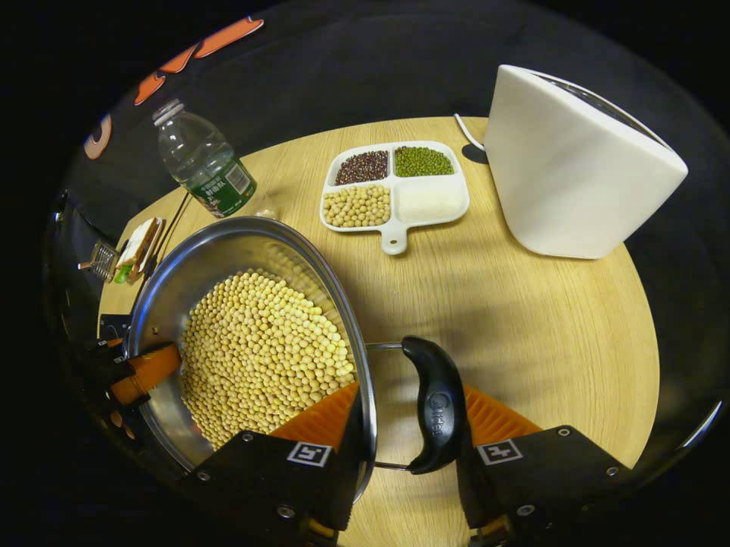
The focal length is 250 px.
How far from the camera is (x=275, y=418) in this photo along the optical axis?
0.143 metres

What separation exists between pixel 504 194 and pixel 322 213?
0.572 feet

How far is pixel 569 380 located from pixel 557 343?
39 millimetres

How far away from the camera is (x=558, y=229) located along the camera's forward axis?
0.441ft

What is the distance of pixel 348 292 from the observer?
0.664 ft

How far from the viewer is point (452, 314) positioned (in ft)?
0.572

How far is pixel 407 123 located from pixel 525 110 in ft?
0.866

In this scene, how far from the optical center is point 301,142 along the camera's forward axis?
1.183 ft

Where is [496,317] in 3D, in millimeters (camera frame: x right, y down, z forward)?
(100, 39, 164)

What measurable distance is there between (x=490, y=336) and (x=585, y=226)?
0.121 metres

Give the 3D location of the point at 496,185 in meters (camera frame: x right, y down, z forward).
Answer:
(0.129, -0.103, 0.206)

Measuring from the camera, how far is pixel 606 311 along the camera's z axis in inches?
5.33

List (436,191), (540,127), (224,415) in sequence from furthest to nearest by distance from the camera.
(436,191) → (224,415) → (540,127)

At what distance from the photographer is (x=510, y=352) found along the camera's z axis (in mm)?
149

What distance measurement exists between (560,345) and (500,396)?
69 mm

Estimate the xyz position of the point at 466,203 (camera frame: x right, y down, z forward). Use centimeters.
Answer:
(9.3, -7.6, 20.6)

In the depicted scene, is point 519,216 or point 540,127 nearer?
point 540,127

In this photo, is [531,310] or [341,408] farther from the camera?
[531,310]

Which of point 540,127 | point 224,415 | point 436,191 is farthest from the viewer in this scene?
point 436,191

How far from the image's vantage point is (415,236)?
0.700 feet

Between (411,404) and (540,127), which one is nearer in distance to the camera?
(540,127)

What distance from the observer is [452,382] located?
9.4 cm

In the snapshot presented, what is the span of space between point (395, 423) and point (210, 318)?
19.5 cm
